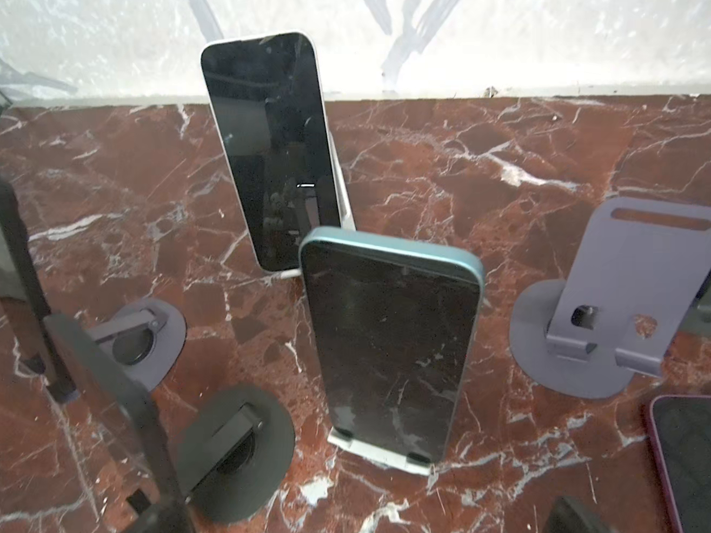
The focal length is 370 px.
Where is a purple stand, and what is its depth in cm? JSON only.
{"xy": [594, 326], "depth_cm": 20.4}
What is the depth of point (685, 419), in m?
0.221
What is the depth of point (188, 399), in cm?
28.3
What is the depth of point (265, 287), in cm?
31.8
